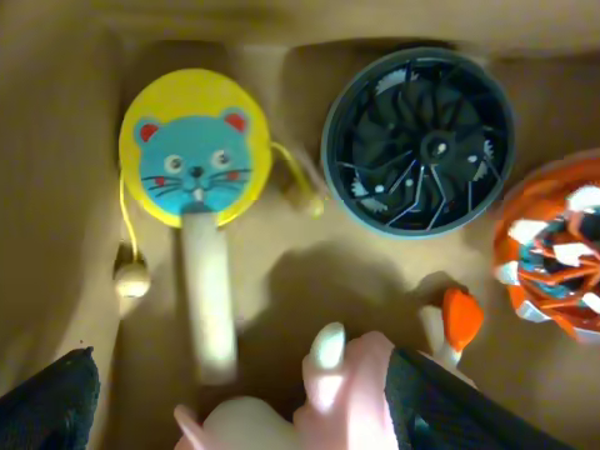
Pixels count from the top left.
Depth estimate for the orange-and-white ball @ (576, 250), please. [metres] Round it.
Depth: 0.11 metres.
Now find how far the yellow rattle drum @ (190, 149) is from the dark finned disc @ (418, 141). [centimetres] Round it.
That's roughly 7 centimetres.
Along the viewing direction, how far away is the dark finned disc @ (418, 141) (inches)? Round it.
It's 4 inches away.
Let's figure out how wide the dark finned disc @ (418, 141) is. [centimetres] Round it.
Somewhere near 5 centimetres.
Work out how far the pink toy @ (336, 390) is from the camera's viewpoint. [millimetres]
The camera is 130 millimetres from the pink toy @ (336, 390).
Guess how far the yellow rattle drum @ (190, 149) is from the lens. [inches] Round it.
That's 5 inches.
